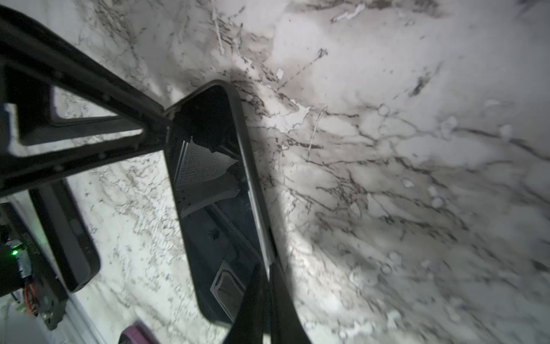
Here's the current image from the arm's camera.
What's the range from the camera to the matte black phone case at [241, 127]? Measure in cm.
11.7 centimeters

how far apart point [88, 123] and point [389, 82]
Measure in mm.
185 millimeters

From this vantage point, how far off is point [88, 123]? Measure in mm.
130 millimeters

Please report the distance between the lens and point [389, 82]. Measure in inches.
3.7 inches

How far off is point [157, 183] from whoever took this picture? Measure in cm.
16.6 centimeters

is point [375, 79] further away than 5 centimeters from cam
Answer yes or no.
yes

